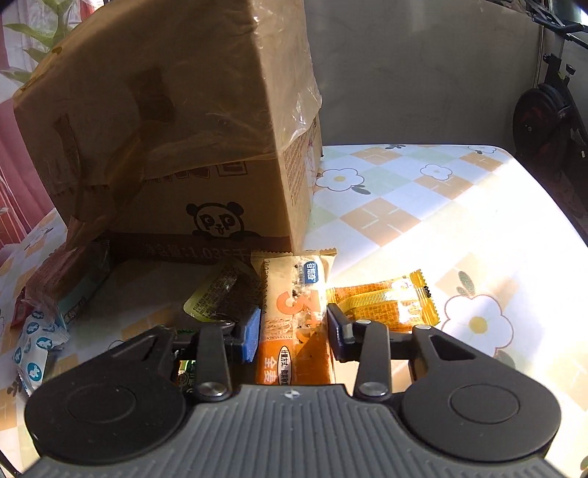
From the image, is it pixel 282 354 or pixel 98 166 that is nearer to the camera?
pixel 282 354

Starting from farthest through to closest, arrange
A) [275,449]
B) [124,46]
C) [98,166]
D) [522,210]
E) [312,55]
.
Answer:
[312,55] → [522,210] → [98,166] → [124,46] → [275,449]

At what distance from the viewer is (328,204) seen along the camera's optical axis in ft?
0.897

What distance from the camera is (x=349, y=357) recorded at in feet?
0.318

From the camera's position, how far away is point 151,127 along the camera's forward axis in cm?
14.4

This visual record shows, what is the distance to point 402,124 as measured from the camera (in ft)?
4.289

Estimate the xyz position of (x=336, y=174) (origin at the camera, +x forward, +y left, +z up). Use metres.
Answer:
(0.321, -0.054, 0.082)

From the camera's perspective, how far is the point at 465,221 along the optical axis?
0.735 feet

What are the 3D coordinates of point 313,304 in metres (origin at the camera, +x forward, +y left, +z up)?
(0.130, -0.011, -0.030)

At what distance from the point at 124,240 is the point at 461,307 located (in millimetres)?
297

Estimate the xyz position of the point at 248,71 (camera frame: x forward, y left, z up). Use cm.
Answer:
(11.9, 2.1, 8.7)

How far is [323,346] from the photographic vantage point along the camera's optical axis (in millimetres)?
115

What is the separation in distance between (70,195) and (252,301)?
221mm

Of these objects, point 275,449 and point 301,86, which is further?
point 301,86

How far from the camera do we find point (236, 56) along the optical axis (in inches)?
4.44

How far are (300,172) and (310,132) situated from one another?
3.03 inches

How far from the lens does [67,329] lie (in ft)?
0.620

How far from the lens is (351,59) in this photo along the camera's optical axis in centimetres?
110.5

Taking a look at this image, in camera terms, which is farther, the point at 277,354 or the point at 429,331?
the point at 277,354

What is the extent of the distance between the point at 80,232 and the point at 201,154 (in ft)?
0.390

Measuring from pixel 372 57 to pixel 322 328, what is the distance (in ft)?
4.616

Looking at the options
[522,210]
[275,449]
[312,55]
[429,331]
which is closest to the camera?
[275,449]

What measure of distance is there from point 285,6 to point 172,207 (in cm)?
17.1
